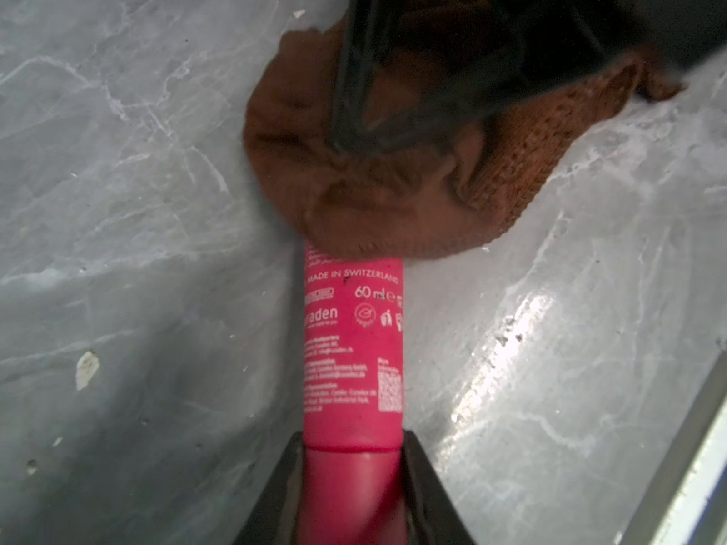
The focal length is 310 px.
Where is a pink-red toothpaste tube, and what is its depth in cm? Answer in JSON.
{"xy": [350, 512], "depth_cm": 7.8}
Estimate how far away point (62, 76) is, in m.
0.146
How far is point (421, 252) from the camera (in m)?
0.108
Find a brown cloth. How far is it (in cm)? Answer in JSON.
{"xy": [429, 199], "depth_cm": 10.8}
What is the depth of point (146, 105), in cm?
14.3
